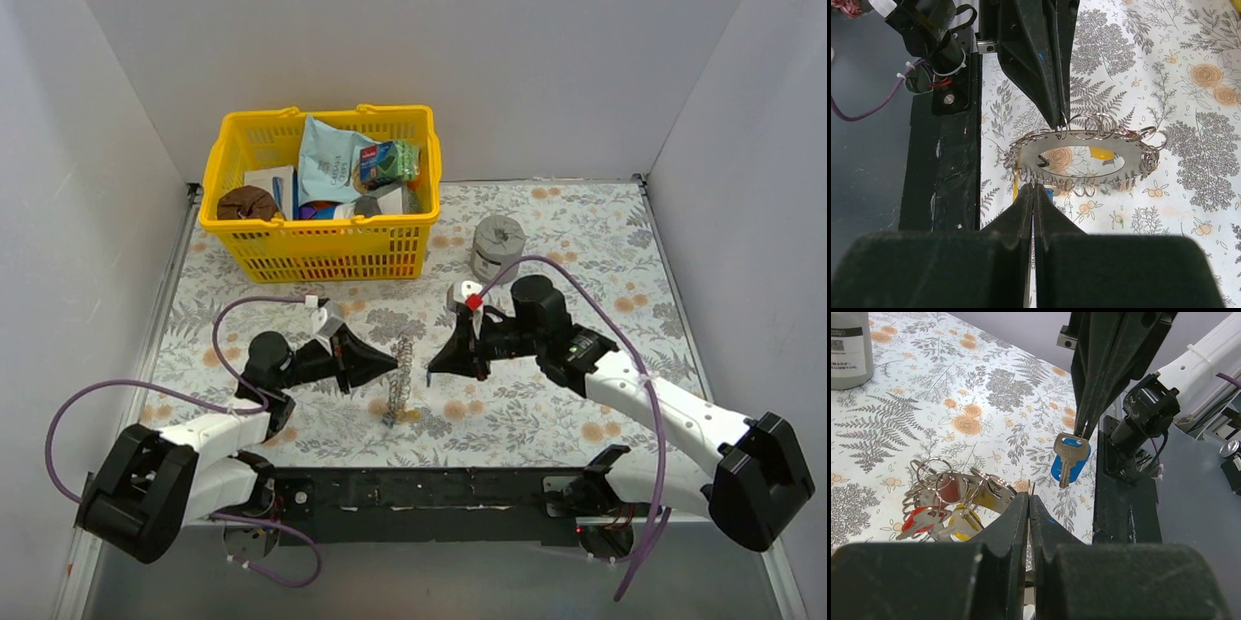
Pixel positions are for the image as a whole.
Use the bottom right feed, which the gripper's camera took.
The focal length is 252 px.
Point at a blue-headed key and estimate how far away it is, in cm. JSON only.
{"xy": [1071, 456], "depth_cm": 17.7}
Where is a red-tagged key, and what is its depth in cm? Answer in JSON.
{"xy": [917, 519], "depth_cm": 16.7}
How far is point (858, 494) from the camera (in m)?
0.273
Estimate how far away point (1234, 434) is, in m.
1.573
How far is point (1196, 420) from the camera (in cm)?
71.0
